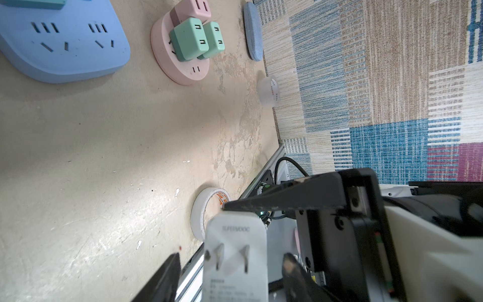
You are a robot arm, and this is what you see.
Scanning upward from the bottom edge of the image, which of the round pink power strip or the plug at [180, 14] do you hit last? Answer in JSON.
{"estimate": "the plug"}
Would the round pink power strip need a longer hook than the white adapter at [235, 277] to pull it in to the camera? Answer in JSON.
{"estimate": "yes"}
